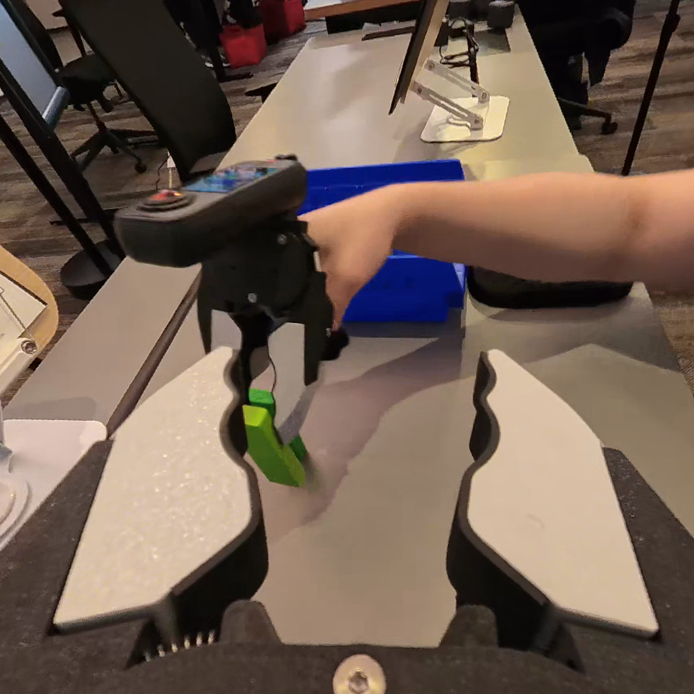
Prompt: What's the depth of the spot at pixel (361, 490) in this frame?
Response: I'd estimate 38.7cm.

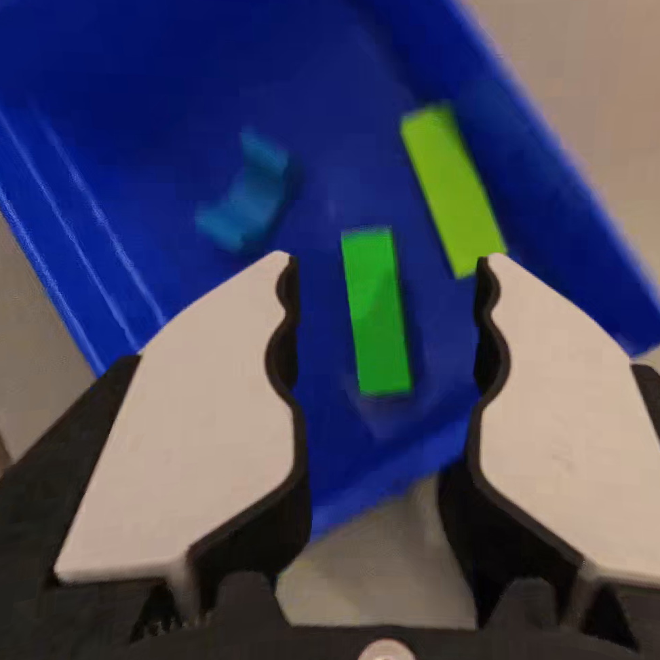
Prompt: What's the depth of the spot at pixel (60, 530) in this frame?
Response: I'd estimate 7.1cm.

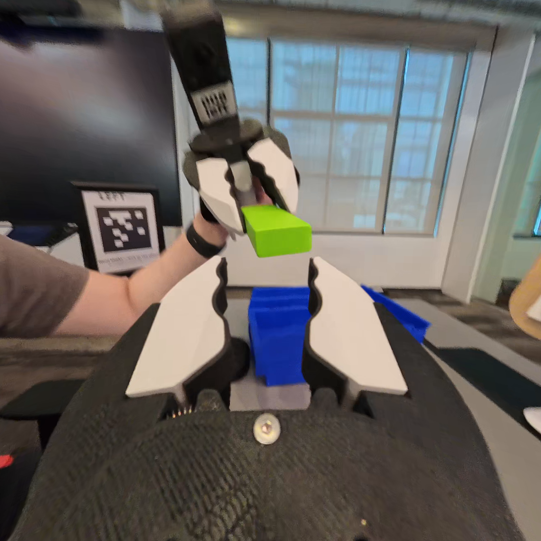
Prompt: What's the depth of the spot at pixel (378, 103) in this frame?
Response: I'd estimate 268.7cm.

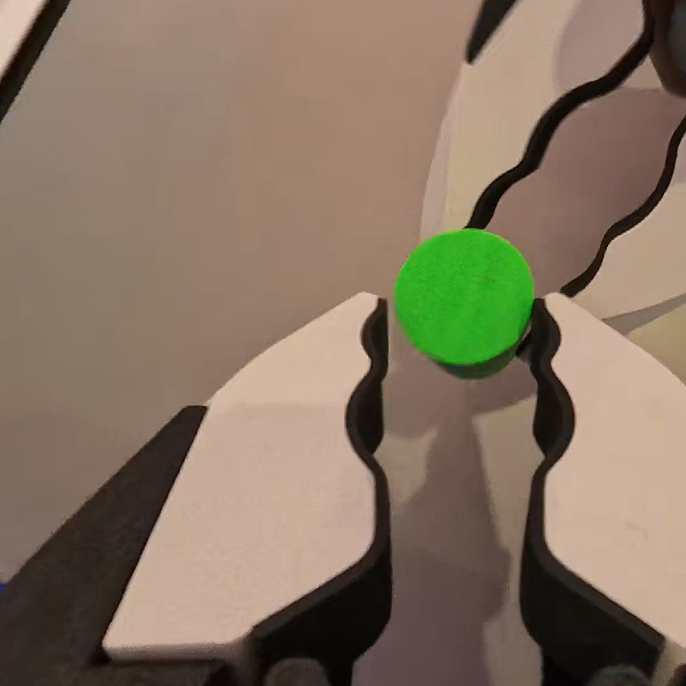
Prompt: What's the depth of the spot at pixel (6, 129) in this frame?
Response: I'd estimate 35.5cm.

